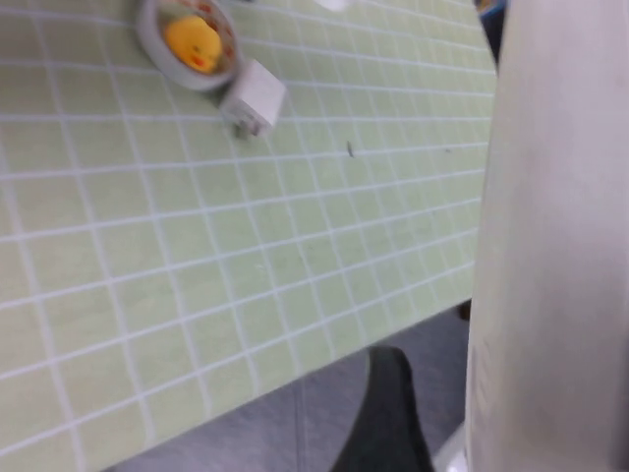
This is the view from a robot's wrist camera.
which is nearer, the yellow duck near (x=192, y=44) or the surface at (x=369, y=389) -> The surface at (x=369, y=389)
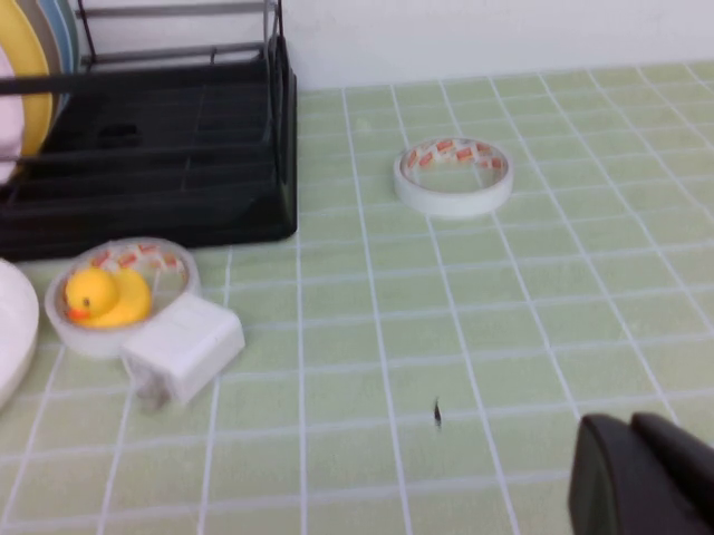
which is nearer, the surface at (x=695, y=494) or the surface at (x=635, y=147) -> The surface at (x=695, y=494)
